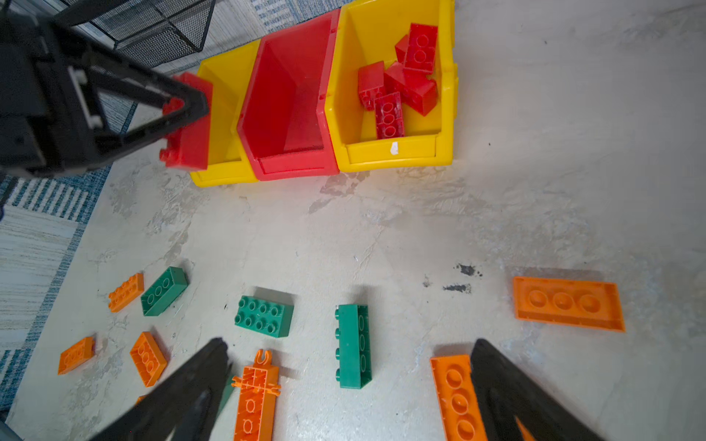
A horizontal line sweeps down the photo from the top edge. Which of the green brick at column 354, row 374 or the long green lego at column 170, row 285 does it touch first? the long green lego
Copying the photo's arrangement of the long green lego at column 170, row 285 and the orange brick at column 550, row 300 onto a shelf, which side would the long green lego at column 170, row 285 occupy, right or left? left
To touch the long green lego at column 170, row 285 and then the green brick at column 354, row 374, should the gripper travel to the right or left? right
